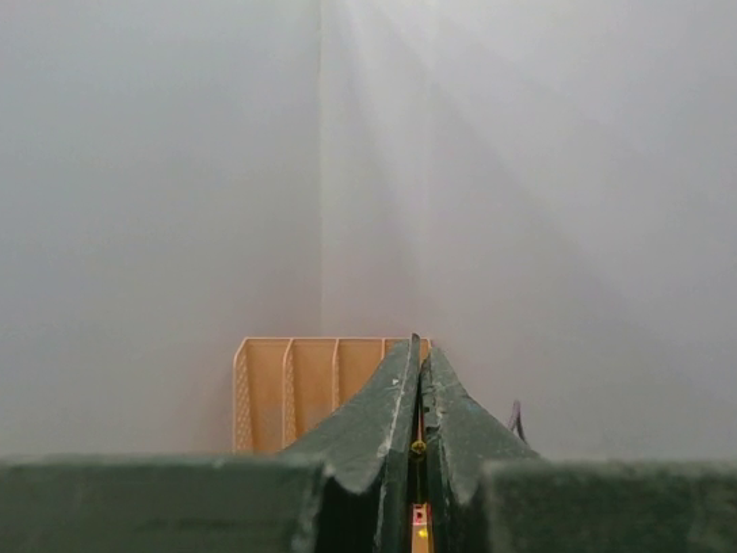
<question>Find the distance between the point at 140,115 and the camera. [centimetres] Digits only.</question>
<answer>84</answer>
<question>distance camera the point at 325,189
[centimetres] Digits only.</question>
<answer>112</answer>
<question>Does the point at 291,361 lie farther from the camera than the point at 72,194?</question>
<answer>yes</answer>
<question>Measure the point at 291,361 to the point at 72,194, straight line. [centimetres] Digits only.</question>
<answer>44</answer>
<question>Estimate the distance between the camera and the point at 435,282. [centimetres] Digits only.</question>
<answer>101</answer>
<question>Is the point at 217,274 nearer than 160 centimetres to the camera or not?</question>
<answer>yes</answer>
<question>how far is it the point at 164,441 to the point at 217,274
[centimetres] Digits only.</question>
<answer>28</answer>
